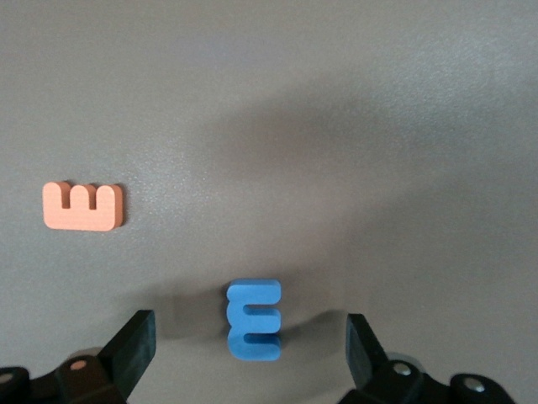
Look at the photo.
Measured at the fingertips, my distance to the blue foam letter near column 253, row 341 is 0.014m.
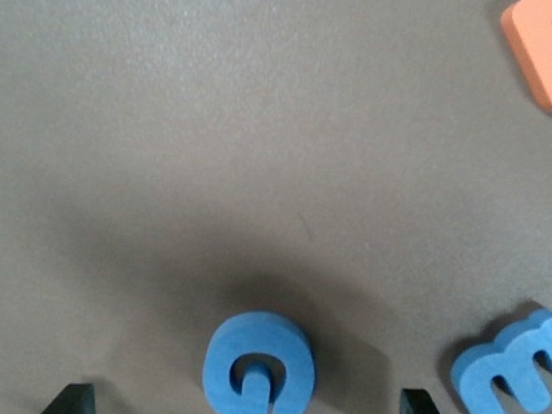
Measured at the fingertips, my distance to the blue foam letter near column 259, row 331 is 0.037m.
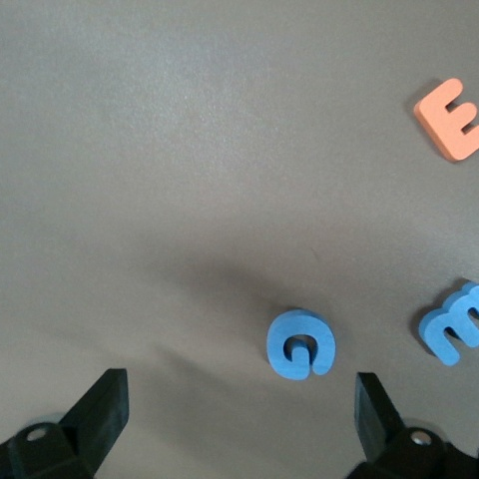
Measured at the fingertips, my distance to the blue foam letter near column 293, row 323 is 0.037m.
